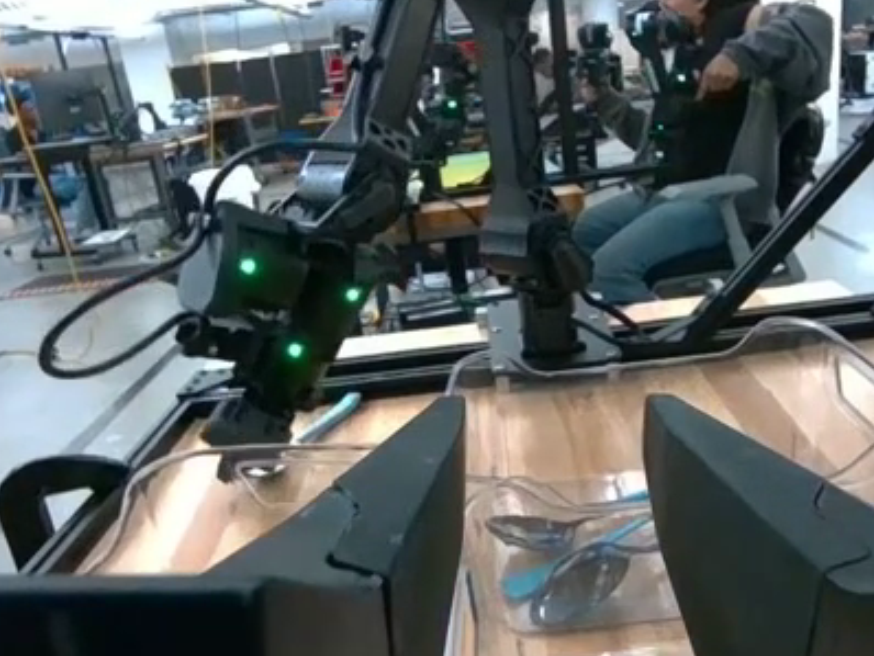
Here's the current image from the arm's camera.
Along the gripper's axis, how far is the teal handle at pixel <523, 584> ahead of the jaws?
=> Roughly 249 millimetres.
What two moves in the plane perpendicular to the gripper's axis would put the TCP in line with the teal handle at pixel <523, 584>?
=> 5 millimetres right, 249 millimetres down.
